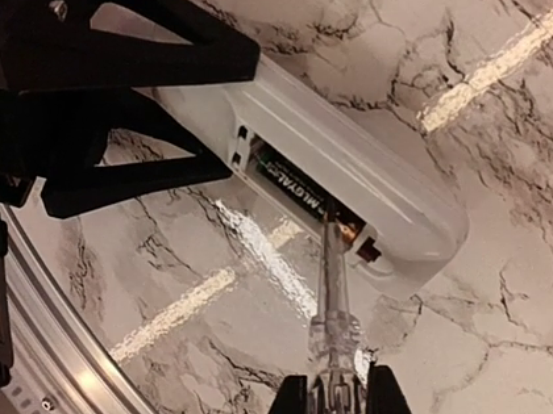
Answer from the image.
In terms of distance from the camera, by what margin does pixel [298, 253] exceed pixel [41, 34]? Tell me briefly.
10.1 cm behind.
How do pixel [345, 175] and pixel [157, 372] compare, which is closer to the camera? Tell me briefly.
Should be pixel [345, 175].
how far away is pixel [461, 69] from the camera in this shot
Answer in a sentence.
I'd estimate 17.2 cm.
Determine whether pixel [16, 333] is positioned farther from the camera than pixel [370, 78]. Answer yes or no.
yes
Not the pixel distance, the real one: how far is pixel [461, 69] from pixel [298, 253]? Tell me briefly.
Straight line: 10.8 cm.
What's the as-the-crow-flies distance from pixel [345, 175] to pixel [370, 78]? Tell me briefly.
Somewhere around 7.1 cm.
